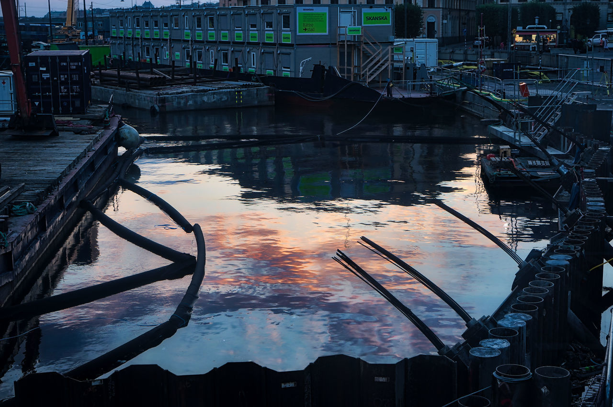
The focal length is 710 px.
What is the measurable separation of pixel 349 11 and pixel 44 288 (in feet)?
137

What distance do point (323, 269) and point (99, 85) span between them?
5016 centimetres

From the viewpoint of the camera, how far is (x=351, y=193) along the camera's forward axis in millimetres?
24203

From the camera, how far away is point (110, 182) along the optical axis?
25.4 meters

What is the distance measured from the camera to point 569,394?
8.33 metres

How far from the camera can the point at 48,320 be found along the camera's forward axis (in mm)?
13398

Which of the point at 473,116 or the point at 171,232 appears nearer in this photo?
the point at 171,232

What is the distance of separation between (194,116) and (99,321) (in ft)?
118

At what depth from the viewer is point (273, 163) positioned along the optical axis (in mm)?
30266

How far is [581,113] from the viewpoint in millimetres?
26625

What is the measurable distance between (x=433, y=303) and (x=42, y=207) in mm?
9568

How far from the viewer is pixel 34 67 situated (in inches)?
1294

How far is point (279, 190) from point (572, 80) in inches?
625

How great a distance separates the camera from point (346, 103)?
50000 mm

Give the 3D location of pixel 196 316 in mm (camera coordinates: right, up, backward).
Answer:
(-2081, -2131, -13422)

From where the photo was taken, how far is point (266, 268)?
635 inches

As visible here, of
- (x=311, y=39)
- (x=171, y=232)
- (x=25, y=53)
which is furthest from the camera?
(x=311, y=39)

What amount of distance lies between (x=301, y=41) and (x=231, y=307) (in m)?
41.8

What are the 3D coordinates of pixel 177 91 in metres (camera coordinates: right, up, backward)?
(-9.40, 8.19, -52.06)

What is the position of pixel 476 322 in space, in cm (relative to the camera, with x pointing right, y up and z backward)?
(246, -172, -1029)

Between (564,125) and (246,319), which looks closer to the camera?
(246,319)

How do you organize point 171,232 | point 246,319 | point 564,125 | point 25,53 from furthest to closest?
1. point 25,53
2. point 564,125
3. point 171,232
4. point 246,319
